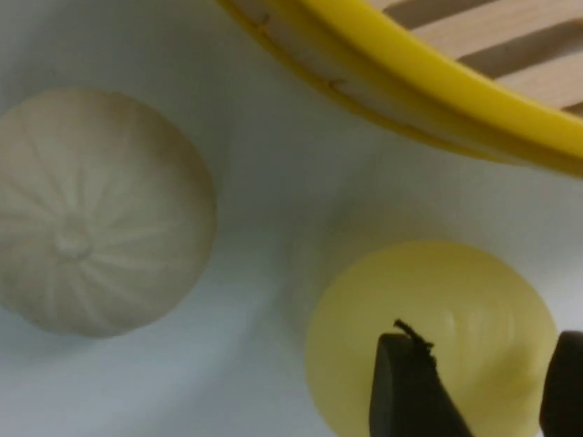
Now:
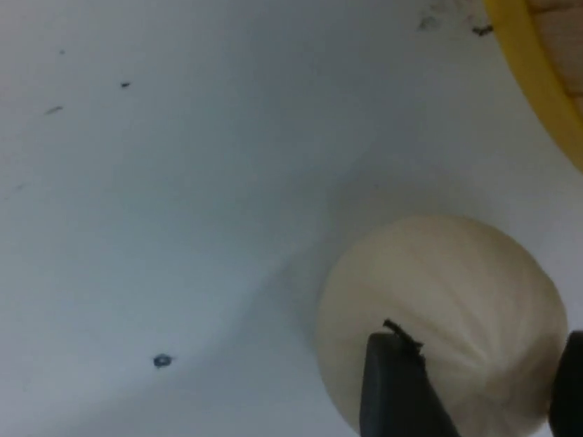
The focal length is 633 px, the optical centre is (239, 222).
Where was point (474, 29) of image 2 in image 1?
out of view
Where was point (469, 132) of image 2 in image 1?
[143, 15]
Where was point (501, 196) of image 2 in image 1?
[186, 80]
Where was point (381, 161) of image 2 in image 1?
[57, 46]
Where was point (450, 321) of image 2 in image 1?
[28, 168]
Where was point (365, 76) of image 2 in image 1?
out of view
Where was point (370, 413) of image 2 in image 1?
on the gripper
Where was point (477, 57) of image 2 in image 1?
out of view
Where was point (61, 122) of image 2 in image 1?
out of view
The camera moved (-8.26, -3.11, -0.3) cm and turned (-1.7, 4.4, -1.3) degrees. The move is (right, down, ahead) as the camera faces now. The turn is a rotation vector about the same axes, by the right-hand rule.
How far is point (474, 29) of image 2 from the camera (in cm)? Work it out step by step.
Match in image 1: out of view, so can't triangulate
Depth ≈ 13.7 cm
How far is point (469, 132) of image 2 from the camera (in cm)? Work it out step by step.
Match in image 1: (143, 15)
Lens distortion: small
With the camera's turn undone = (143, 15) rotated by (1.7, -4.4, 1.3) degrees = (96, -12)
Shift in x = 96 − 469 = -373 px
Pixels from centre = 96 − 239 = -143 px
Depth = (focal length × move right − pixels from centre × move ahead) ÷ shift = (633 × (-8.26) − (-143) × (-0.3)) ÷ (-373) = (-5228.58 − 42.9) ÷ (-373) = -5271.48 ÷ (-373) = 14.1 cm
